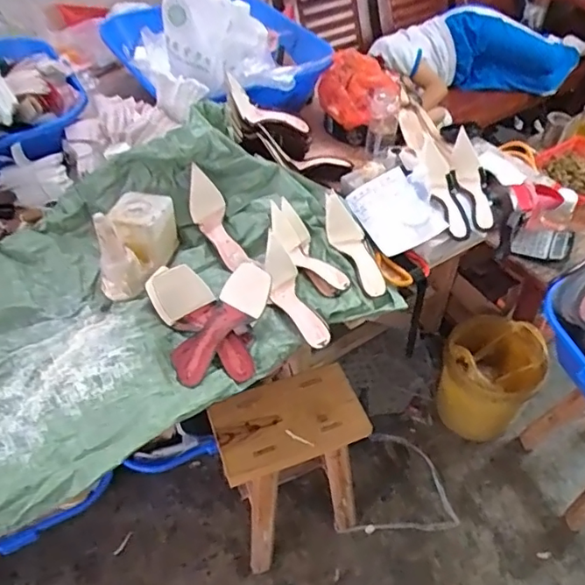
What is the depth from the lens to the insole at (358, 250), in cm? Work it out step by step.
Edges: (324, 205), (384, 292)
True size across the view ≈ 22.5 cm
Apparent size = sqrt((384 - 324)^2 + (292 - 205)^2) = 106 px
Focal length ≈ 550 px
Distance = focal length * true size / apparent size = 550 * 22.5 / 106 = 116.7 cm
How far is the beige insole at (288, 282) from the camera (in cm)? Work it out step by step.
Edges: (268, 234), (327, 344)
True size across the view ≈ 23.5 cm
Apparent size = sqrt((327 - 268)^2 + (344 - 234)^2) = 125 px
Distance = focal length * true size / apparent size = 550 * 23.5 / 125 = 103.4 cm
